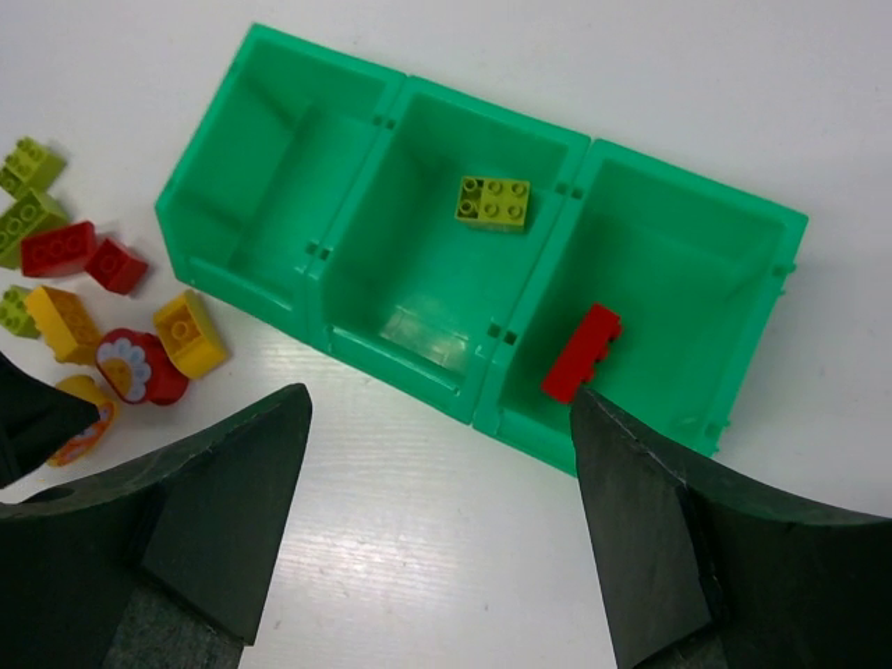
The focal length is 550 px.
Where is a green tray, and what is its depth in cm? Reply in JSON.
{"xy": [460, 400], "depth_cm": 32.8}
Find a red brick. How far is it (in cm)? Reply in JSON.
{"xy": [580, 350], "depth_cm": 32.9}
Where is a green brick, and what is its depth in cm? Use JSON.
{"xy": [491, 201], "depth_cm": 36.5}
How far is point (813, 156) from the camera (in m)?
0.356
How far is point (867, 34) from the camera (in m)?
0.363
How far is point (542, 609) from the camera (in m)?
0.344
